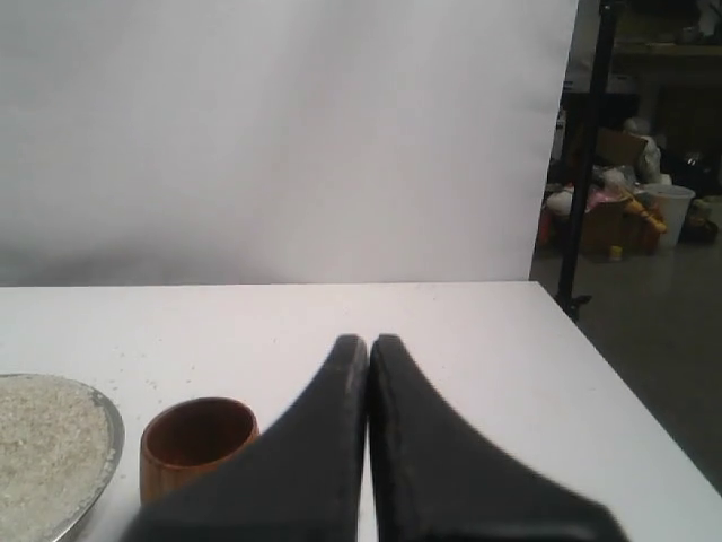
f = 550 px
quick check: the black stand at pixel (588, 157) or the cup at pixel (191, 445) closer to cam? the cup
